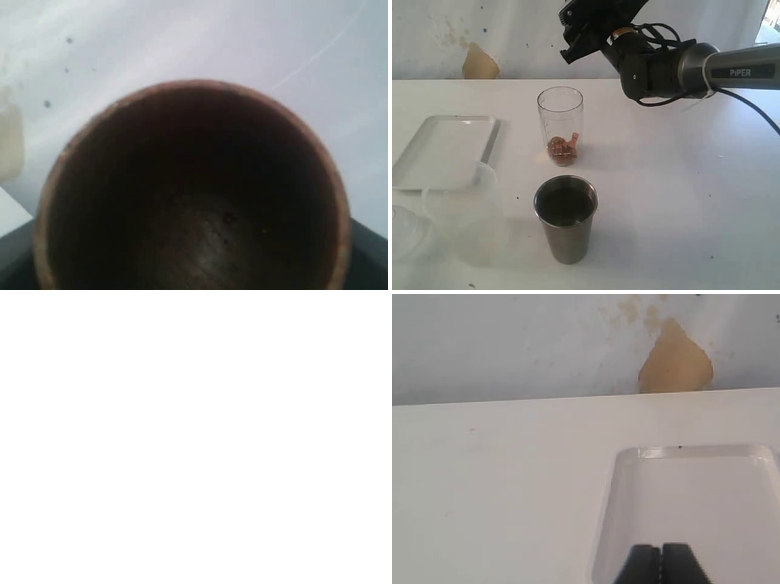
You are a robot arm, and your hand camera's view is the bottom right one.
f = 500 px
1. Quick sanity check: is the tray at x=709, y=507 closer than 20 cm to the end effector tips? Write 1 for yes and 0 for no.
0
